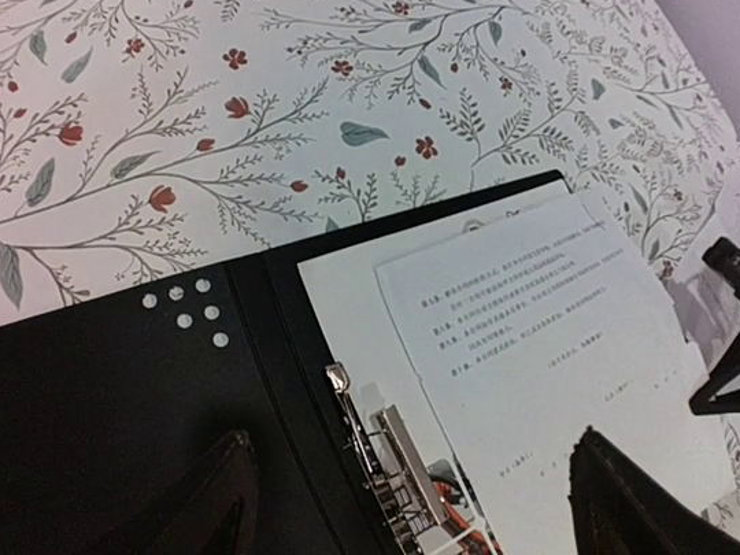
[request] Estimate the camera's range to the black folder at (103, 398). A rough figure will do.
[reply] about 18 cm
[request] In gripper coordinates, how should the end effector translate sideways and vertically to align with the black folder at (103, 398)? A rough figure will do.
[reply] 15 cm to the left, then 7 cm down
